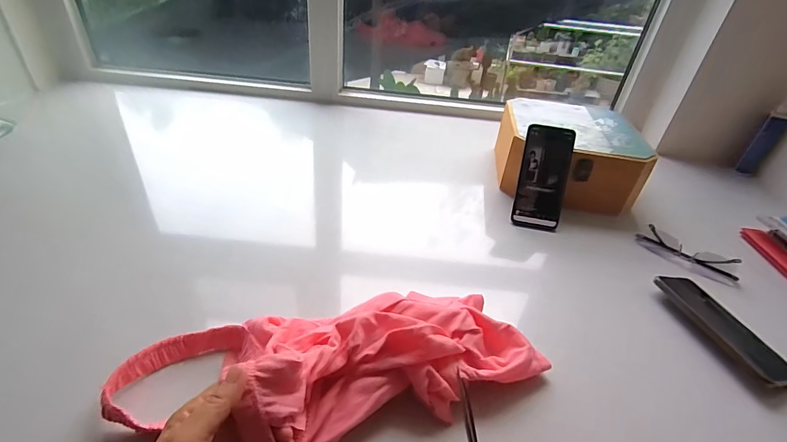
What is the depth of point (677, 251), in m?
0.605
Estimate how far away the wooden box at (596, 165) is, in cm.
76.4
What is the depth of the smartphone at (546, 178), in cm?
64.6
